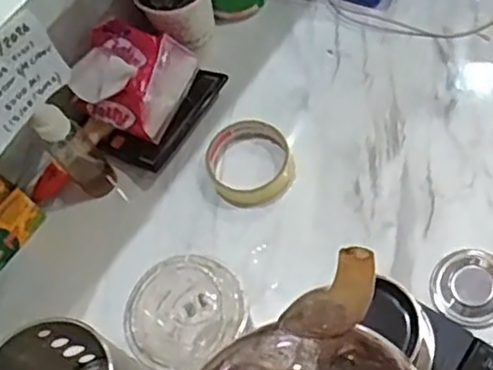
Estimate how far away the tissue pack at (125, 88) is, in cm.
66.8
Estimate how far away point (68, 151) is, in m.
0.618
